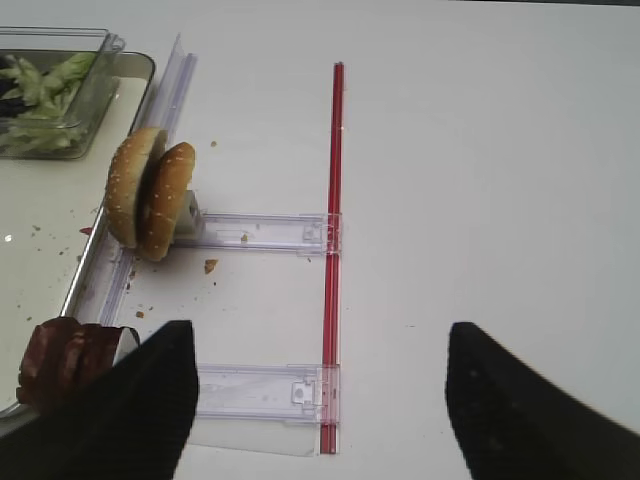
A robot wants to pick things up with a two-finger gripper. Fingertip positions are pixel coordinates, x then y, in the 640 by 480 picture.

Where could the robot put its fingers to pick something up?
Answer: [[103, 223], [193, 142]]

